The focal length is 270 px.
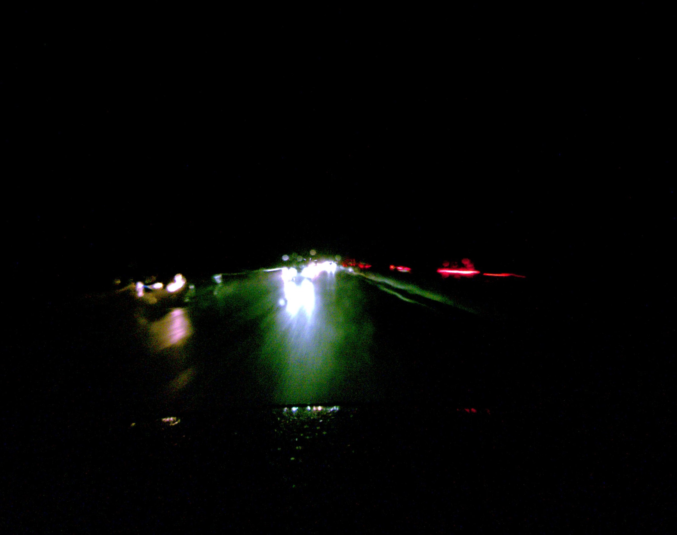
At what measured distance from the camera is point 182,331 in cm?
721

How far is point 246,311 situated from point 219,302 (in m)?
3.40

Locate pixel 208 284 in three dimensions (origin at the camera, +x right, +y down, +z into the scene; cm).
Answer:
(-684, 92, 1420)

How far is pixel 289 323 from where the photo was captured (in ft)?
25.7

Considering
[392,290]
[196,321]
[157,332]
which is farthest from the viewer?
[392,290]

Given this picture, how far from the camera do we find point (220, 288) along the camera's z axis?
1563 centimetres

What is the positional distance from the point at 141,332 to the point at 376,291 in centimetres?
1122

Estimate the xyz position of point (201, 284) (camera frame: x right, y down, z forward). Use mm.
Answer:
(-6832, 855, 13431)

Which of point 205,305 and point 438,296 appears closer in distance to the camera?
point 438,296

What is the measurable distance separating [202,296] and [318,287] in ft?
24.1

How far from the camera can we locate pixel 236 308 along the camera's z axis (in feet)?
35.8

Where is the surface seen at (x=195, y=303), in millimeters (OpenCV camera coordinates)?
(-6751, 1706, 12751)

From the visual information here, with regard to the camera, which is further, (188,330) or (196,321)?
(196,321)

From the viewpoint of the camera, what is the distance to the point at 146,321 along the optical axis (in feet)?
28.5

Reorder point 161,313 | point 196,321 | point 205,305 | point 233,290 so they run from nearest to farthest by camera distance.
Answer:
point 196,321, point 161,313, point 205,305, point 233,290

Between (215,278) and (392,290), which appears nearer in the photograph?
(392,290)

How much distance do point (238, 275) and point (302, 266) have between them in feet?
61.4

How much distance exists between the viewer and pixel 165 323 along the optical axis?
8281 mm

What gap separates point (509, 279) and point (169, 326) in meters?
19.7

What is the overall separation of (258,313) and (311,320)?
7.86 ft

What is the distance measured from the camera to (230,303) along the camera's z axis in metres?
12.4

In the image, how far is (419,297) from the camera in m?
10.1

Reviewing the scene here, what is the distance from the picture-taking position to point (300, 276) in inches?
1127
